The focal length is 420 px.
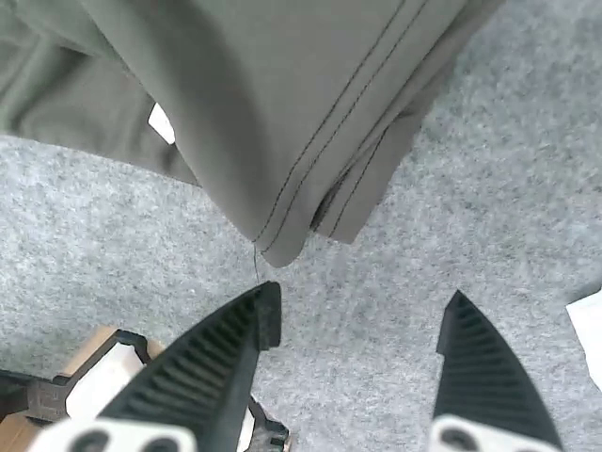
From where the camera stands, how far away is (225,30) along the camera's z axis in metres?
0.16

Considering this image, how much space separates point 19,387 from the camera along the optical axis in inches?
10.29

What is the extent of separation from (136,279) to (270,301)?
124 mm

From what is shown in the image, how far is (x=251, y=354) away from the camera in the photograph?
0.361 feet

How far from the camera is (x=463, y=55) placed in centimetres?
16.3

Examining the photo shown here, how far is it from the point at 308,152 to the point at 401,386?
14.8 cm

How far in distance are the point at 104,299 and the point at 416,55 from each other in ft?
0.64

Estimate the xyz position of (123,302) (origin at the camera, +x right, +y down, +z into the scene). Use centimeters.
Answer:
(-10.0, 4.1, 22.8)

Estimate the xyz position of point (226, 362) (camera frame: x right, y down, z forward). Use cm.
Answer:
(-1.9, 3.1, 9.9)

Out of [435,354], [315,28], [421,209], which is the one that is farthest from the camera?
[435,354]

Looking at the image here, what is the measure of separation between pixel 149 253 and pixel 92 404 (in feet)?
0.35

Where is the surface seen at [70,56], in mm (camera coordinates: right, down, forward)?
(-96, -68, 171)

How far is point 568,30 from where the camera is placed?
157mm

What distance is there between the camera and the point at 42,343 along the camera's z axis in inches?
9.71

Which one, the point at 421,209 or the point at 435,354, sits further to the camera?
the point at 435,354

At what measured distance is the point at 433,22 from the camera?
15.8 cm

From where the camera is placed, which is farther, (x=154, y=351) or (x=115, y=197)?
(x=154, y=351)

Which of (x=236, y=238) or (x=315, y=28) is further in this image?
(x=236, y=238)

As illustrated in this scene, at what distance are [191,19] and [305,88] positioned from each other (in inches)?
1.95

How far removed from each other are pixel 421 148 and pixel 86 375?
0.736 ft

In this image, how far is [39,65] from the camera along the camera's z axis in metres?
0.17

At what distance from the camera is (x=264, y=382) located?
0.25 metres

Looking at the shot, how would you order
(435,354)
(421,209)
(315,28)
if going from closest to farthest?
(315,28)
(421,209)
(435,354)
